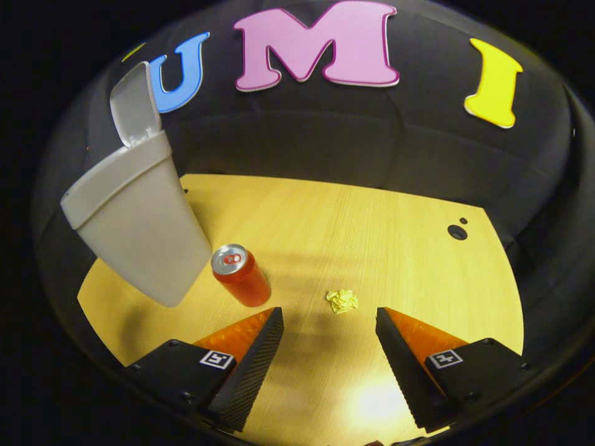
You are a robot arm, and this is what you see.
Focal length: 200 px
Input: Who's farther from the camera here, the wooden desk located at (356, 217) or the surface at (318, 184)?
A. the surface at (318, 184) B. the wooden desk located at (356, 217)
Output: A. the surface at (318, 184)
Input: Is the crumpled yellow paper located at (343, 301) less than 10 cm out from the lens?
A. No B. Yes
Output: A. No
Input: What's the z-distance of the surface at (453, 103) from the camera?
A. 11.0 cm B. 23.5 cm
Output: B. 23.5 cm
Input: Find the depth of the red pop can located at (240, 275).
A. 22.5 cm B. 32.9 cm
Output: A. 22.5 cm
